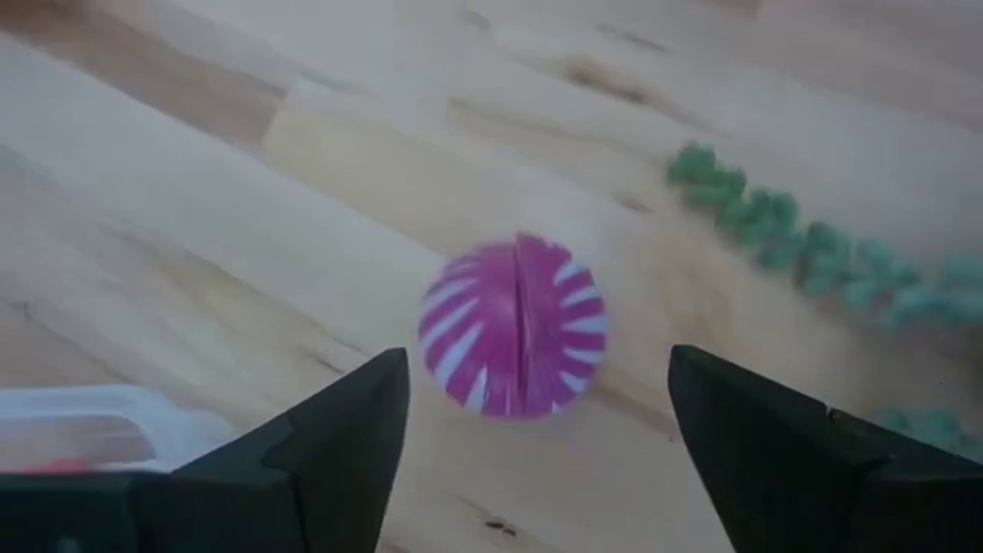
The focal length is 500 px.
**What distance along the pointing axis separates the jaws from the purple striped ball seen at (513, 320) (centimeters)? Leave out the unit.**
2.0

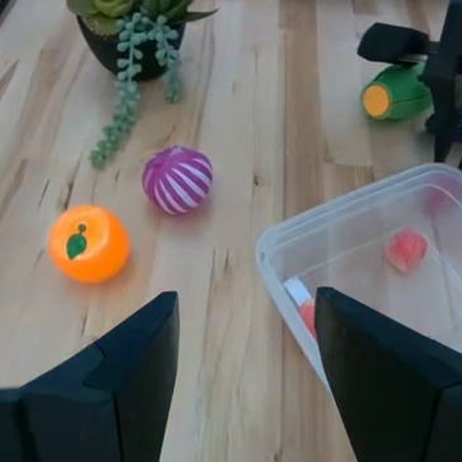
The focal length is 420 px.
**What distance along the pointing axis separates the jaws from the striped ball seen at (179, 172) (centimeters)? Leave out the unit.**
20.4

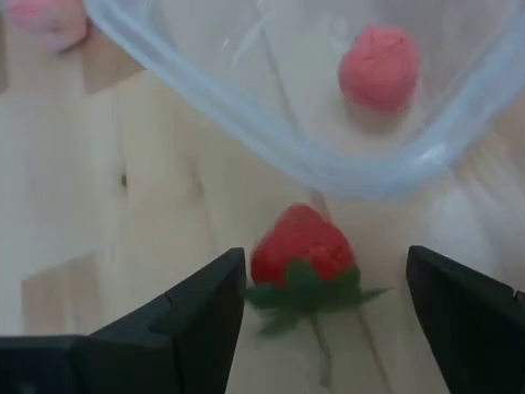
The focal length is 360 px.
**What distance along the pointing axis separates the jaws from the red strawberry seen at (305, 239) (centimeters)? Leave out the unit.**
0.6

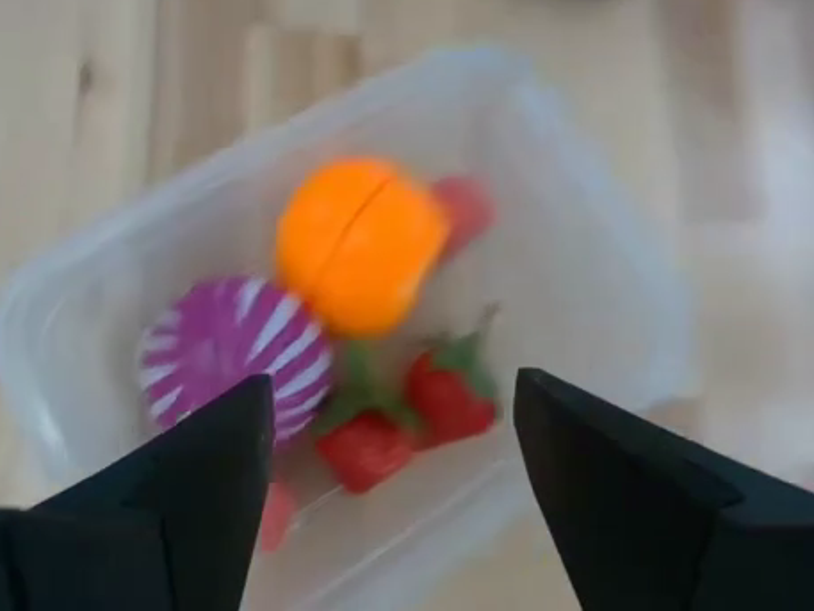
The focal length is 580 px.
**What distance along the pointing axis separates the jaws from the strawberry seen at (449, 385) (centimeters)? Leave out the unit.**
6.1

